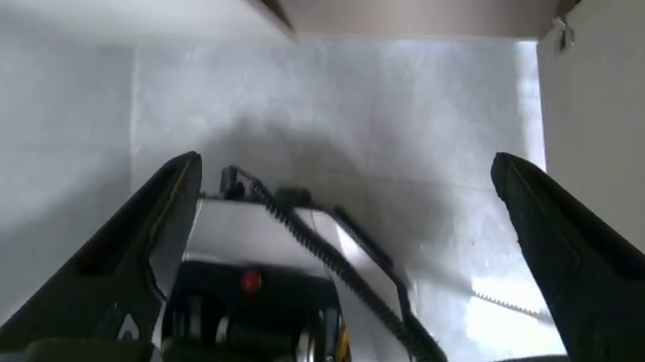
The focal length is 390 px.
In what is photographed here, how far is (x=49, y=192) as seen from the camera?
2.384 feet

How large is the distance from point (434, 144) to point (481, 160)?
8.9 centimetres

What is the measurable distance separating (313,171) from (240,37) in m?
0.296

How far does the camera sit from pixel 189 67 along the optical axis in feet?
2.728

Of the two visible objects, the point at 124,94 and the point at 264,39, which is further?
the point at 124,94

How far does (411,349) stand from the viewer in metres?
0.534

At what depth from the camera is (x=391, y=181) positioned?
75.1cm

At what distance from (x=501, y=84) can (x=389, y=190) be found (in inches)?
10.91

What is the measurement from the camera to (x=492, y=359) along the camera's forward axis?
2.479 ft

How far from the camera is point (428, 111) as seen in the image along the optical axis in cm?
71.6

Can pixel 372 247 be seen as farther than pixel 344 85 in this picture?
No

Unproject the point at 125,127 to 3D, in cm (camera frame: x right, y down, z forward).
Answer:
(-45.0, -12.2, 87.9)

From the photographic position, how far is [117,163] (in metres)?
0.873

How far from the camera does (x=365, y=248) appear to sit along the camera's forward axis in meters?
0.552

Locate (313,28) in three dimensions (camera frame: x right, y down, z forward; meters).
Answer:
(-0.014, -0.254, 0.635)

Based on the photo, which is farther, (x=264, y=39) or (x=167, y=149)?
(x=167, y=149)

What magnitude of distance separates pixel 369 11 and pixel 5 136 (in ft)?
2.085

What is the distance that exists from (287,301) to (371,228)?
0.253m

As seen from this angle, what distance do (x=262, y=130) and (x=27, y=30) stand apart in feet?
1.431

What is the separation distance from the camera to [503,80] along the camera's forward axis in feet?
2.215

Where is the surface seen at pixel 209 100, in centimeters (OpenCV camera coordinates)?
(-24.3, -17.4, 83.1)
